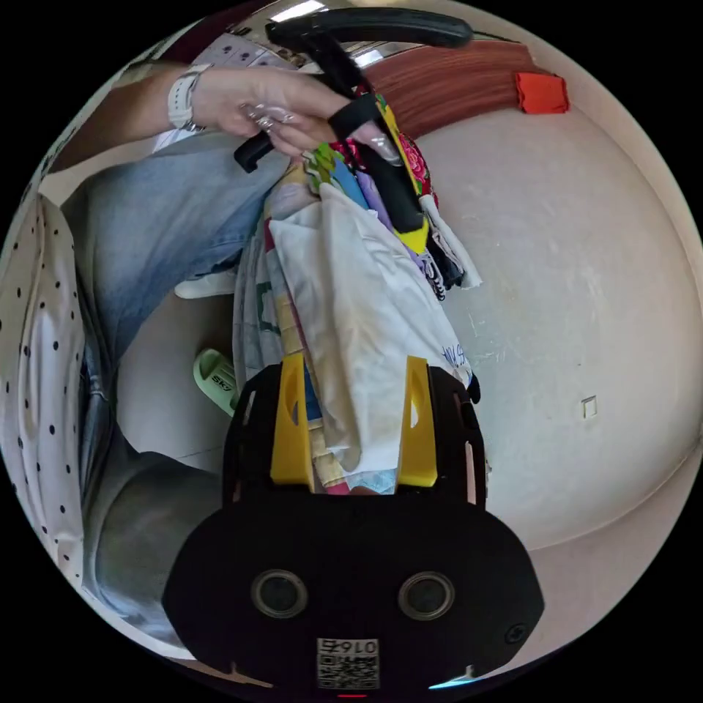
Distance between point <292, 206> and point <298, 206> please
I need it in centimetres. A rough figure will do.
approximately 1 cm

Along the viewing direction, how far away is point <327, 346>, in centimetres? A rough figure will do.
approximately 21 cm

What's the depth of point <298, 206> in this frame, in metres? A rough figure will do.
approximately 0.27 m

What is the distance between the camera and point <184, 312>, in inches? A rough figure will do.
approximately 21 in

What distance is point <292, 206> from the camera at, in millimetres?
approximately 267 mm

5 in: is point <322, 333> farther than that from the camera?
yes

